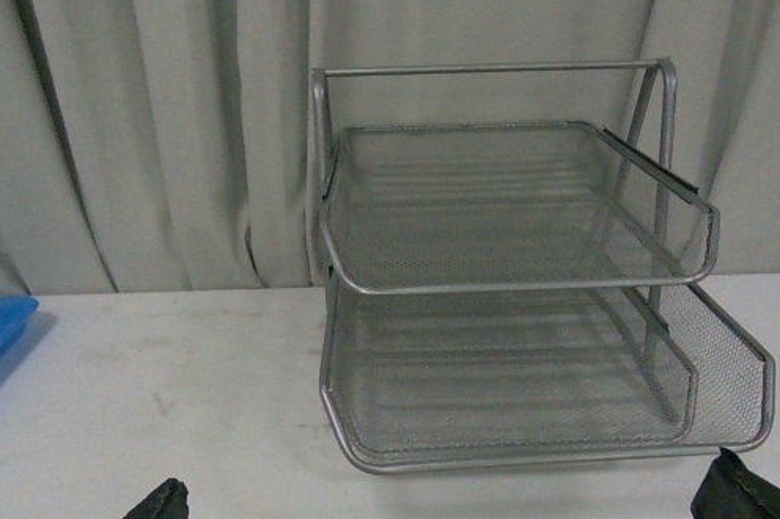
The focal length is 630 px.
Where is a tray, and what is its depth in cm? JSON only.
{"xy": [565, 364], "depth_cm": 59.1}
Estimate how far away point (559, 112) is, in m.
0.652
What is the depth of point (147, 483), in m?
0.480
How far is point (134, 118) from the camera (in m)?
0.628
